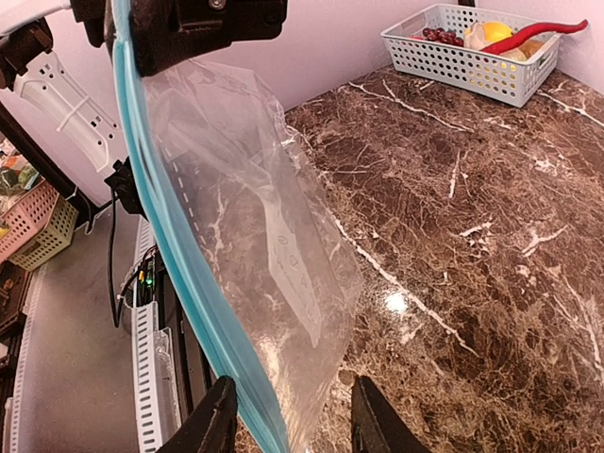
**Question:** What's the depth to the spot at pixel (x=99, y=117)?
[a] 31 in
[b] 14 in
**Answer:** b

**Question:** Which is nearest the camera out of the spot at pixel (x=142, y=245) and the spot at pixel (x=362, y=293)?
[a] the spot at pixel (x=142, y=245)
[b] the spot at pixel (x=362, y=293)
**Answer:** b

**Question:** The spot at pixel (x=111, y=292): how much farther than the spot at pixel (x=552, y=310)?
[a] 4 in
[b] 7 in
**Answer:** b

